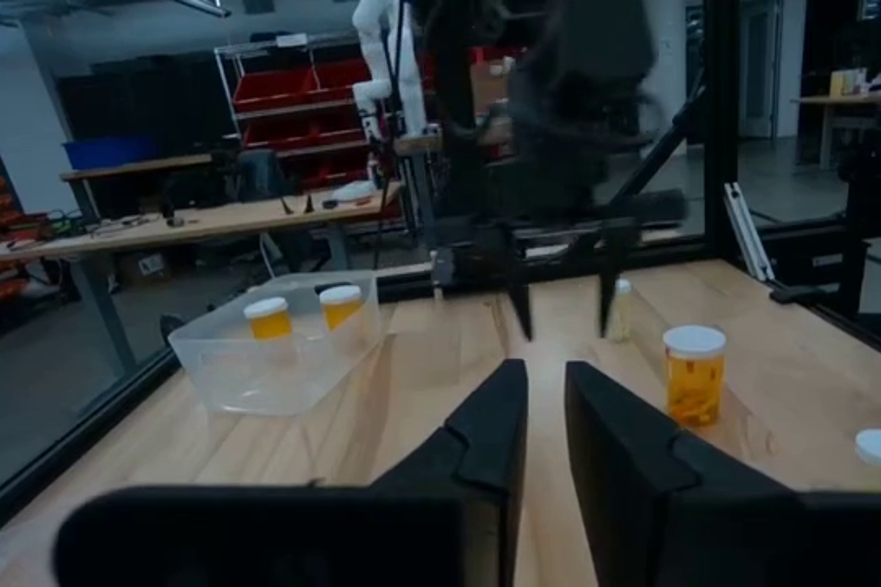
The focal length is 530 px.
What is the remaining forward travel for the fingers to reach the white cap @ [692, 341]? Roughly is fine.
Approx. 10 in

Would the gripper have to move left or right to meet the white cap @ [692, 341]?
Right

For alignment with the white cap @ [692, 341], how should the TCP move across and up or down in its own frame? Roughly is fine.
Right by 5 in / down by 4 in

